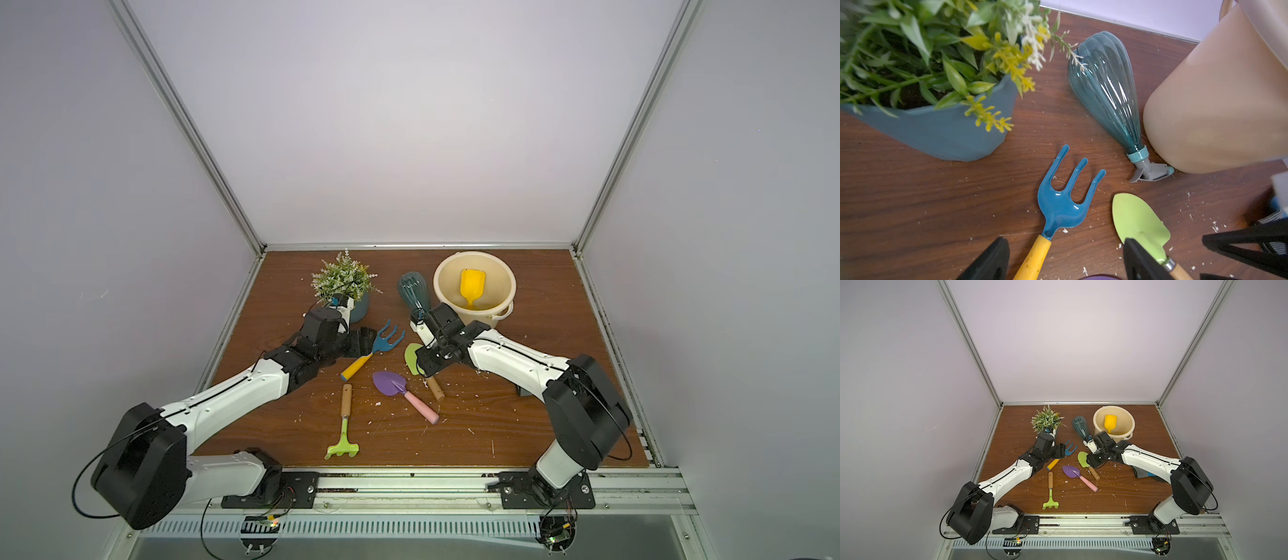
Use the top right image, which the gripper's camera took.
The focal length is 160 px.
Input: Advance the TCP 9 inches along its approach direction: would it remain short of the blue fork at (1061, 206)? (Y/N)
Output: N.
Input: From the tips of the fingers, how far forward along the approach axis is the teal spray bottle at (1109, 96) (inches)? Leave out the unit.
Output: 6.9
Input: Which direction, left or right, aligns the end effector with the teal spray bottle at (1109, 96)?
Output: right
Input: In the left-right direction, how far is the blue fork at (1061, 206) from the fingers (inches)? Leave out the unit. Positive means right.
Output: -0.1
